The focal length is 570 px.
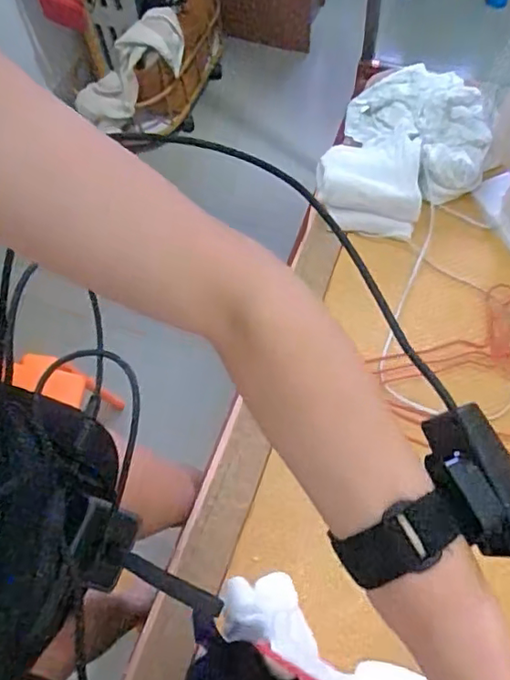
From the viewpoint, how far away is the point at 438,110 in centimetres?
98.0

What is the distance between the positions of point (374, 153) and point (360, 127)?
12.7 cm

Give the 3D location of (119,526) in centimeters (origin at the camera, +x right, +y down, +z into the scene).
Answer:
(-9.5, 13.0, 42.8)

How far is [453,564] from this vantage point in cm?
24.9

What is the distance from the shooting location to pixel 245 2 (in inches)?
73.07

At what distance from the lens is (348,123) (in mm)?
1043

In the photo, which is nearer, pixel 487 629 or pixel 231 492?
pixel 487 629

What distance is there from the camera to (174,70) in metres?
1.445

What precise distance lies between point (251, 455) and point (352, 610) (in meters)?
0.225

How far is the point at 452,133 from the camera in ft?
3.200

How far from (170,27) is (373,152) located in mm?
776

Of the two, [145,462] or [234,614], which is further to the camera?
[145,462]

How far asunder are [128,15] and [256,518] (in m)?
1.274

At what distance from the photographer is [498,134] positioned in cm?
89.0

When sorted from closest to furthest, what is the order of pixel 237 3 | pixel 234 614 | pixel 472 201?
pixel 234 614
pixel 472 201
pixel 237 3

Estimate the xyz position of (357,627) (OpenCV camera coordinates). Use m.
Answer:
(0.121, 0.329, 0.695)

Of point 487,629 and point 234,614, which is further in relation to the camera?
point 234,614

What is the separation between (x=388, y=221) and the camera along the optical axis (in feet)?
3.033

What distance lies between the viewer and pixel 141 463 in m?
0.780

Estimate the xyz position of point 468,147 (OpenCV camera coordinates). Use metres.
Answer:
(0.386, -0.348, 0.976)

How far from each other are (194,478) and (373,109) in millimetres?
741

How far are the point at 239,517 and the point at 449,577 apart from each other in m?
0.526

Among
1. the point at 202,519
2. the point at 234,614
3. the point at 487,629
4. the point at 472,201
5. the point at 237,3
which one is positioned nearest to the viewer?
the point at 487,629
